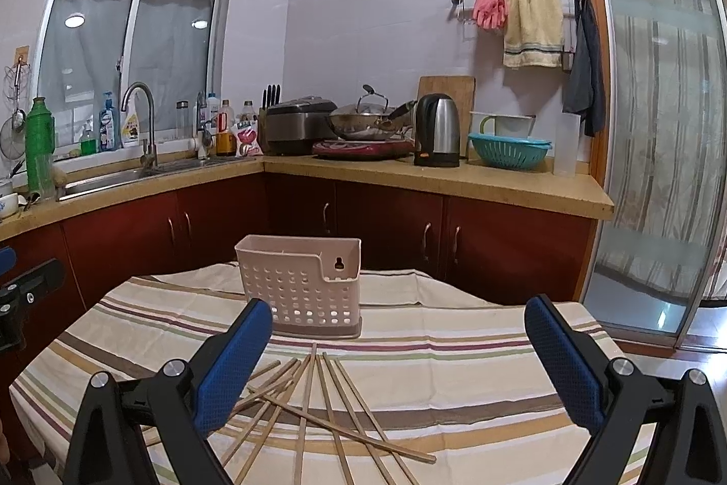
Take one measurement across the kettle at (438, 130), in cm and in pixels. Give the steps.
Real size ~ 14.0 cm
Edges: (414, 130), (459, 130)
Size in pixels = 459 - 414 = 45 px
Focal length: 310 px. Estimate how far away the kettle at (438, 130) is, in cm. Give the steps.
Depth = focal length * real size / size in pixels = 310 * 14.0 / 45 = 96.4 cm
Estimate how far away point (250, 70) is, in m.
1.496
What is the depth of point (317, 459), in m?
0.242
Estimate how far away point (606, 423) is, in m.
0.048
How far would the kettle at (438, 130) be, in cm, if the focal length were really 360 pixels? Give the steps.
Depth = focal length * real size / size in pixels = 360 * 14.0 / 45 = 112.0 cm
